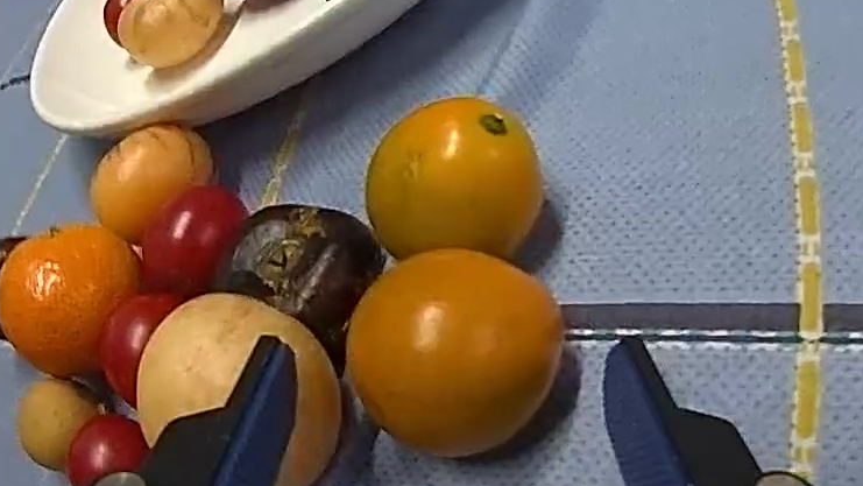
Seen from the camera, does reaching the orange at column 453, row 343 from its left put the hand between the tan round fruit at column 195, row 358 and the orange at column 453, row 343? yes
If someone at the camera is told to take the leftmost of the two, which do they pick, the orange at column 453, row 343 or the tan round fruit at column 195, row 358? the tan round fruit
